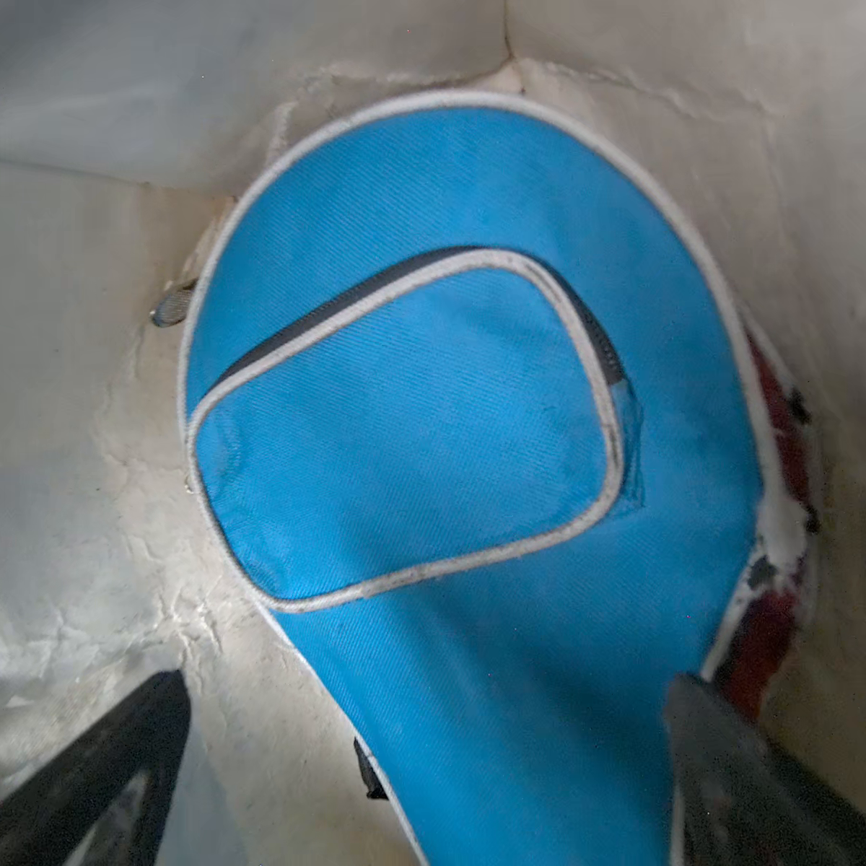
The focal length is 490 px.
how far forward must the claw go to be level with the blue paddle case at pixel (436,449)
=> 2.3 inches
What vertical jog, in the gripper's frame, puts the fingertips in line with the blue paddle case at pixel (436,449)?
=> 0.8 inches up
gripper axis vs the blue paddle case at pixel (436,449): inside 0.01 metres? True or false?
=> false
